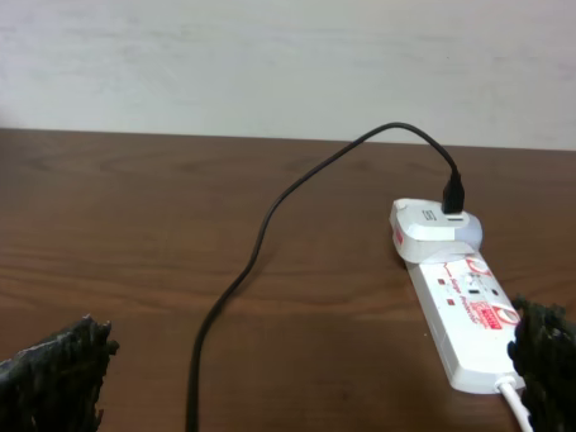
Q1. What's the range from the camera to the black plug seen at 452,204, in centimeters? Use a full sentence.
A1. The black plug seen at 452,204 has a depth from the camera of 34.4 centimeters.

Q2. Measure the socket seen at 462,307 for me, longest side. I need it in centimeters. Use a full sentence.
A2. Judging from the image, the socket seen at 462,307 is about 15.7 centimeters long.

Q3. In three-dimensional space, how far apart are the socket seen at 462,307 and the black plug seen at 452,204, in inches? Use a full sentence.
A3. As the crow flies, the socket seen at 462,307 to the black plug seen at 452,204 is 3.4 inches.

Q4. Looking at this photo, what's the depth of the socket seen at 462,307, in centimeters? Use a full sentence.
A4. From the viewpoint of this photo, the socket seen at 462,307 is 30.2 centimeters away.

